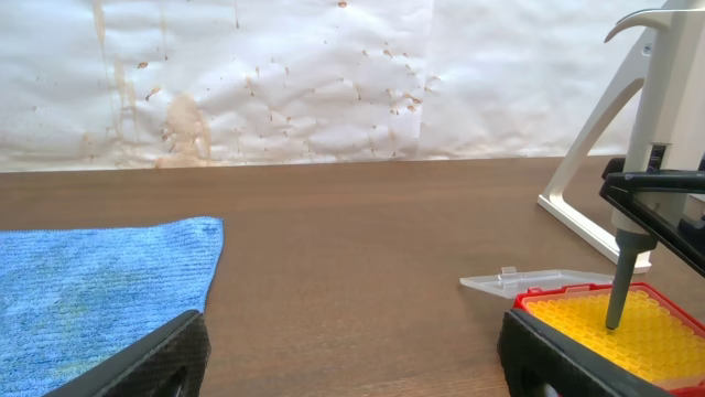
Distance between end-effector fingertips and the cloth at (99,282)? Tell me briefly. 0.344 m in a straight line.
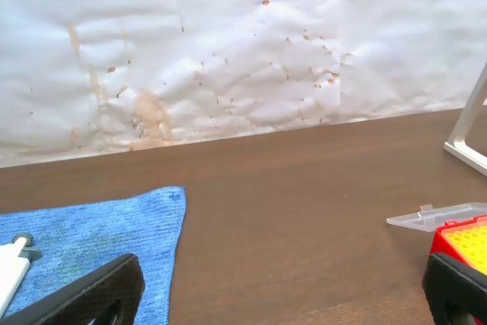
Distance between end-effector fingertips and the blue cloth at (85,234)? Tell me briefly. 0.370 m in a straight line.
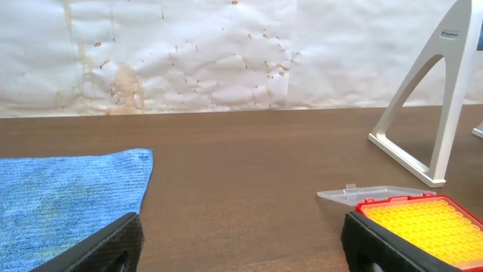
Distance between end-effector fingertips and the cloth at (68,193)? Tell me briefly. 0.344 m in a straight line.
